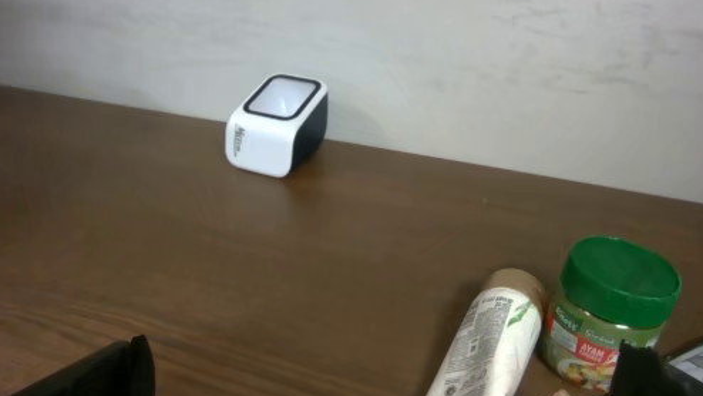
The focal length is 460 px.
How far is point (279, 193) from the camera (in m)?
0.515
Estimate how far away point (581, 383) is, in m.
0.305
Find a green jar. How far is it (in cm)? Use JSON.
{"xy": [611, 308], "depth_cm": 26.9}
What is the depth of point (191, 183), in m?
0.521
